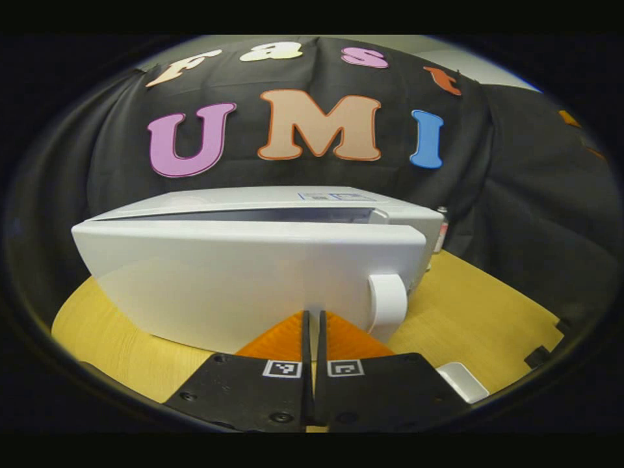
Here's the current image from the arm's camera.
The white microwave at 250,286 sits 15 centimeters from the camera.
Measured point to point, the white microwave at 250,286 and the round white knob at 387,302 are 10 centimeters apart.
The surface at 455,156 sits 58 centimeters from the camera.
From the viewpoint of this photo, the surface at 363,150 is 57 centimeters away.
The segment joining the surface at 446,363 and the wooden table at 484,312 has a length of 22 centimeters.
